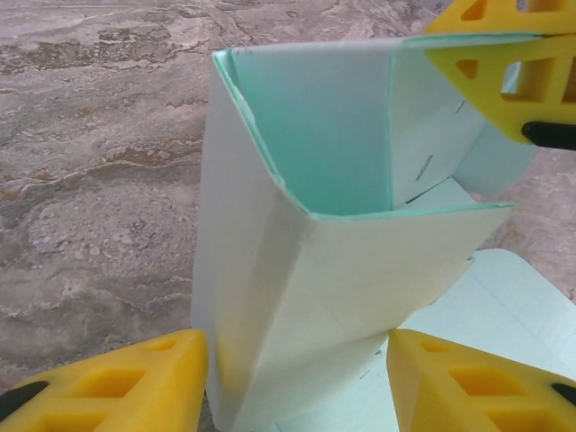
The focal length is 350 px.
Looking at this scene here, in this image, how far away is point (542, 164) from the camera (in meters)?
0.315

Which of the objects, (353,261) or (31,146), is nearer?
(353,261)

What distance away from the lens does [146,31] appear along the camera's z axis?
25.3 centimetres

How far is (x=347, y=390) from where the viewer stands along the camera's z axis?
0.143 metres

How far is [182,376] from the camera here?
7.5cm

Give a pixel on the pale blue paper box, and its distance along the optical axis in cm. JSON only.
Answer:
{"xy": [306, 270], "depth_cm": 5.4}

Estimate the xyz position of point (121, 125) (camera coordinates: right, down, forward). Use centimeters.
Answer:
(-9.3, -5.0, 19.2)

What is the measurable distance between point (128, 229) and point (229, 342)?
0.099m

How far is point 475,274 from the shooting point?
0.207 meters

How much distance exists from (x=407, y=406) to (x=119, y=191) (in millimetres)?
150

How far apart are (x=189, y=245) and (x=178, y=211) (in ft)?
0.064

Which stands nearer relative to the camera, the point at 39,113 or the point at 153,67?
the point at 39,113

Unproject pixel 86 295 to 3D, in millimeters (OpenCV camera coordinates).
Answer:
(-79, 31, 135)

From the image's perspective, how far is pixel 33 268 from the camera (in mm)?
135

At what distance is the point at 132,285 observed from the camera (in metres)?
0.143

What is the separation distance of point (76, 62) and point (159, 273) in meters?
0.152

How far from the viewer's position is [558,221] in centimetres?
26.6

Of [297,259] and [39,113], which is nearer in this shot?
[297,259]
